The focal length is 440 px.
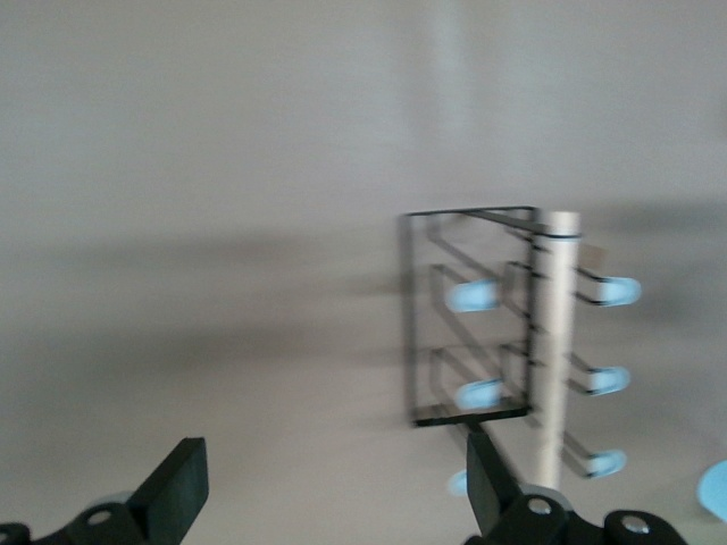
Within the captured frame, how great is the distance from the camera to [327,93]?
1.291 feet

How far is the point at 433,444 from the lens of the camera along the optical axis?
0.487m

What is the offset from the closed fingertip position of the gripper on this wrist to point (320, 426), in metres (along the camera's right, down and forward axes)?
(-0.039, 0.097, 0.304)

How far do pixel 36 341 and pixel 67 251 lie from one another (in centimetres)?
9.5

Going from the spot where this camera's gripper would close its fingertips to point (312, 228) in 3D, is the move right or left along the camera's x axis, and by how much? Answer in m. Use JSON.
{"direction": "left", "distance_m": 0.041}

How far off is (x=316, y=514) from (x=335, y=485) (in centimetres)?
4.3

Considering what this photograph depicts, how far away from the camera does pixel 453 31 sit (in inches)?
15.42

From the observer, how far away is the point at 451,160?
418 millimetres

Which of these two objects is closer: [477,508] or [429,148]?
[477,508]

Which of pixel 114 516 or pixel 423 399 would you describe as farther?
pixel 423 399

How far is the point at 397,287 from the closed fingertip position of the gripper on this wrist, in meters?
0.285

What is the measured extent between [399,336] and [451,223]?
12.6 centimetres

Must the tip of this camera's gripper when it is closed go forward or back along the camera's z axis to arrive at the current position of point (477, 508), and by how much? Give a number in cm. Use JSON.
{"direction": "back", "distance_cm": 2.9}

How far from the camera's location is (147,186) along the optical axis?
0.396 meters

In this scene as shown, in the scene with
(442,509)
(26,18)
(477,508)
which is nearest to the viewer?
(477,508)

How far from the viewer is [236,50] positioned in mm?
378

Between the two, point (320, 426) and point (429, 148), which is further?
point (320, 426)

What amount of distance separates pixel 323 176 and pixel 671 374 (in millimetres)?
445

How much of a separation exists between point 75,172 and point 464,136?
0.354 meters

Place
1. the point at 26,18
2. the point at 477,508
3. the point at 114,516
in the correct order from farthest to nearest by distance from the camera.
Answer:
the point at 26,18 → the point at 477,508 → the point at 114,516

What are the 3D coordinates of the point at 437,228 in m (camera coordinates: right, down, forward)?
(0.069, -0.048, 0.432)

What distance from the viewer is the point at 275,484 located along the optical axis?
47.9cm

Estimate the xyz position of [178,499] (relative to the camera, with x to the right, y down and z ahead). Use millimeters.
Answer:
(-55, 65, 128)

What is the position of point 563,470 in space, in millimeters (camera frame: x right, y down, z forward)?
(230, 226, 510)

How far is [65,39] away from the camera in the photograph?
1.192ft

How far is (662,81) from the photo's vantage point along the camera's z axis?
1.376 feet

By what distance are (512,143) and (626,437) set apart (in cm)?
36.6
